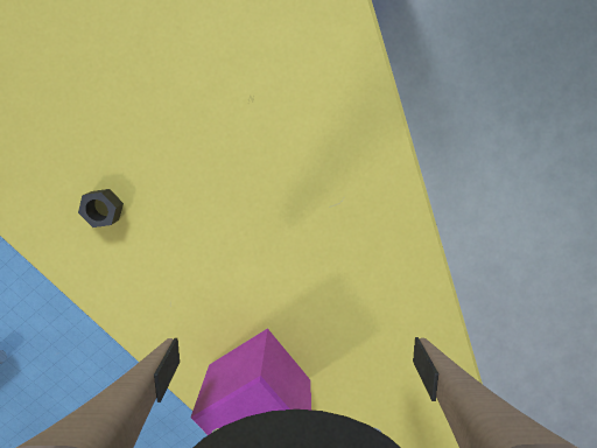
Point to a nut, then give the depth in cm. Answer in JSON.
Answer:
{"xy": [92, 211], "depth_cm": 18.5}

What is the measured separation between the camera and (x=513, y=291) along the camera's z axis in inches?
46.15

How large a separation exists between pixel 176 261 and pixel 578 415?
1.642 metres

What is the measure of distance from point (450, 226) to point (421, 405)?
96.9 centimetres

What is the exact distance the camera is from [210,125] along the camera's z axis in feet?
0.576

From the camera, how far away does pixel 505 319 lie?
3.941 ft

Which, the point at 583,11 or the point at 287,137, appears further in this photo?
the point at 583,11

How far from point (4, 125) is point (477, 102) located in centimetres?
106.7

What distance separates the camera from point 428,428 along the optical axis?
0.227 metres

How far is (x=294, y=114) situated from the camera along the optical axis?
174 mm

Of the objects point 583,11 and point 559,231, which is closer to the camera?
point 583,11

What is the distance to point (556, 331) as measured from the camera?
47.79 inches

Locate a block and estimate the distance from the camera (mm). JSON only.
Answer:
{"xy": [251, 384], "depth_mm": 170}

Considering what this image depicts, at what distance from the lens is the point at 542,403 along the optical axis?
4.253 feet

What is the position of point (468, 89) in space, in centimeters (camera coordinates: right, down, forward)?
(44.3, -35.2, 100.0)

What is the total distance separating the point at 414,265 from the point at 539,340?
1.297m

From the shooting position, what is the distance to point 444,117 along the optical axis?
1.021 meters

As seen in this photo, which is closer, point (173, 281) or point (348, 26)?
point (348, 26)

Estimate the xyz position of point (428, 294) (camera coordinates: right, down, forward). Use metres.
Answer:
(0.068, 0.037, 0.201)
